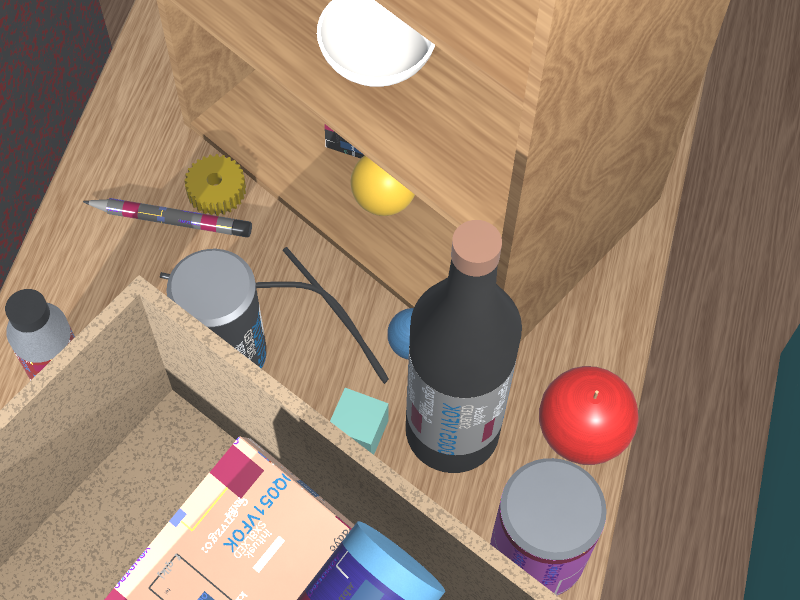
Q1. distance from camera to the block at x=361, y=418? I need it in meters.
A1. 1.035

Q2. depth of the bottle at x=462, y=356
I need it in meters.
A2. 0.878

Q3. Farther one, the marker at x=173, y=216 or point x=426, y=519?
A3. marker at x=173, y=216

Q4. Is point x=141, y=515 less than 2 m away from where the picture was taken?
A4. Yep

